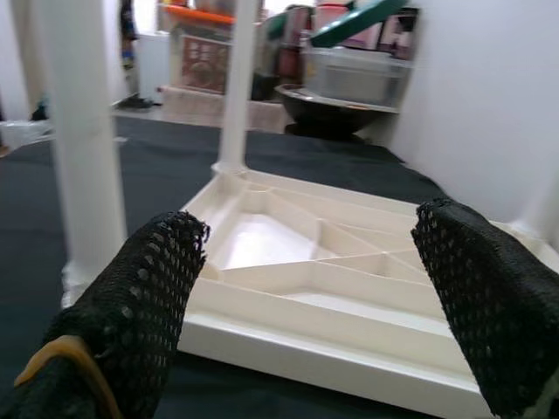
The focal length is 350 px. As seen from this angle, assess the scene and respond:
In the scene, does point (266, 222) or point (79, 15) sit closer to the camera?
point (79, 15)

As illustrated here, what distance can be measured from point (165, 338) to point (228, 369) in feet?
0.711

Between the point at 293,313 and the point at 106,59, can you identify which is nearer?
the point at 106,59

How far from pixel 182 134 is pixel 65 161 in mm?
655

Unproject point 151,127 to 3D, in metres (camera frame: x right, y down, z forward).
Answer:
(-0.310, -0.182, 0.834)

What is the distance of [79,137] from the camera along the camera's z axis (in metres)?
0.191

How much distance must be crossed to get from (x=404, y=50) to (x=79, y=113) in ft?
3.170

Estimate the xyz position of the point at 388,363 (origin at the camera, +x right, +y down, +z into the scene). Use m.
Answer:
(0.076, 0.114, 0.252)

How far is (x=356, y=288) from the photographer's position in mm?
343

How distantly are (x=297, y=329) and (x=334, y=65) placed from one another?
0.828 meters

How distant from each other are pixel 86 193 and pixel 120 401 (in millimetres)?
173

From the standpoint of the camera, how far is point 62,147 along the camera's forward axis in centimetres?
19.0

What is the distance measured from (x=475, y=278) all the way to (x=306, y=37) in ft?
4.358

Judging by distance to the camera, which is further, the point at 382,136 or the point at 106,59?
the point at 382,136

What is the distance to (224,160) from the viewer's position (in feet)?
1.733

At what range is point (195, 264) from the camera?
96 millimetres

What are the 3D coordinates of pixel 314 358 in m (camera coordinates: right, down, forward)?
(0.023, 0.109, 0.247)

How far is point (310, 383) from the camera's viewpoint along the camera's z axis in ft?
0.831

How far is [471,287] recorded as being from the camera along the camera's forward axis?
75mm

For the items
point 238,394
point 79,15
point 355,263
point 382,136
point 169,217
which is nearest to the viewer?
point 169,217

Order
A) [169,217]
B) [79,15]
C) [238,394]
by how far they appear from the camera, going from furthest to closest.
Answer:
[238,394] > [79,15] > [169,217]

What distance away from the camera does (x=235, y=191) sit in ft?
1.682

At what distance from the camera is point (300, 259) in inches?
16.38
